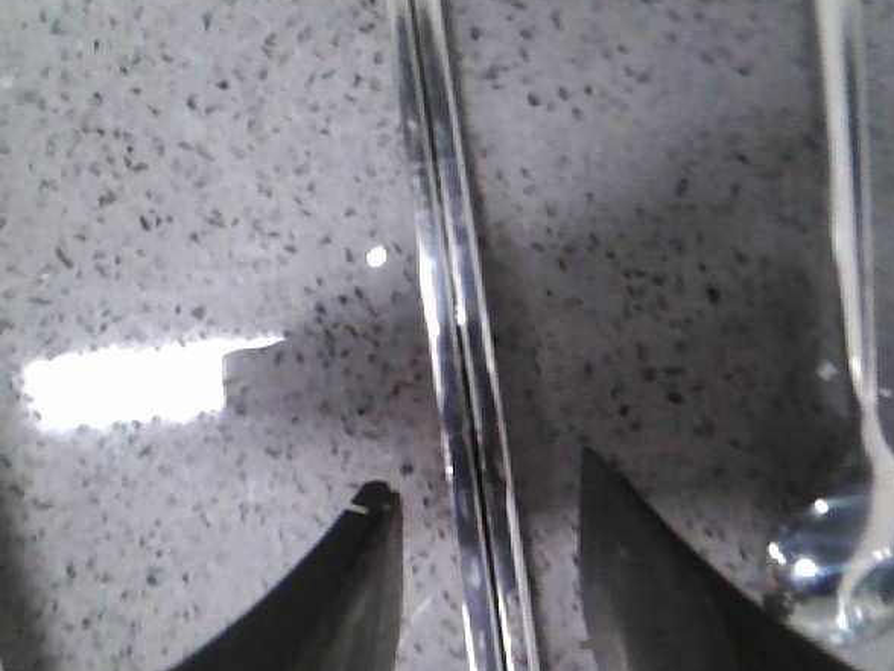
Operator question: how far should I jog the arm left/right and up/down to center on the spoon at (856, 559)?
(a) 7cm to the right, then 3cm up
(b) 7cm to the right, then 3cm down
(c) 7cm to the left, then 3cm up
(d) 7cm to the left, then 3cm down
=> b
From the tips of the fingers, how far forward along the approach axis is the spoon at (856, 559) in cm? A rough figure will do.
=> 3cm
